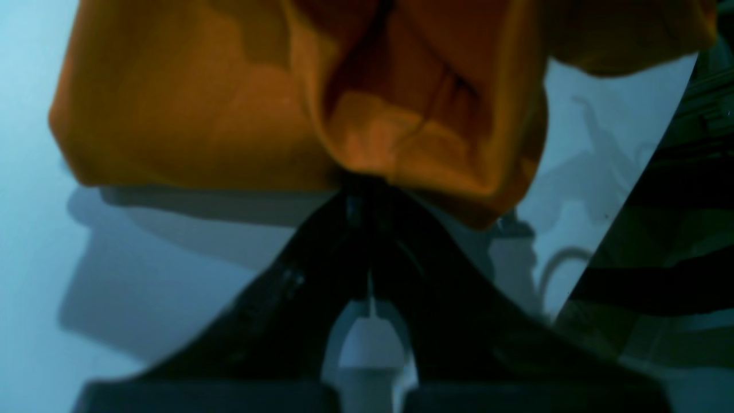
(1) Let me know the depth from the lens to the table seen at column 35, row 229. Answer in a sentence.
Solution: Its depth is about 9.0 centimeters.
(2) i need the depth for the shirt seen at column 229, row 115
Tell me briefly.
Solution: 9.0 centimeters or so.
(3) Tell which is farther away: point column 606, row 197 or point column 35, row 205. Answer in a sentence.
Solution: Point column 606, row 197 is deeper.
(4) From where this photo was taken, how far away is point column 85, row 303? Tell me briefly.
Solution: Somewhere near 9.3 centimeters.
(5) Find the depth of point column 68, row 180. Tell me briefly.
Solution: 9.4 centimeters or so.
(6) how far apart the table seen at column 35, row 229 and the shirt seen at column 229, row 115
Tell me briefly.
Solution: 6.7 centimeters
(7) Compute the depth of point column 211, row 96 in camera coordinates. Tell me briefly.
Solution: Looks like 9.0 centimeters.
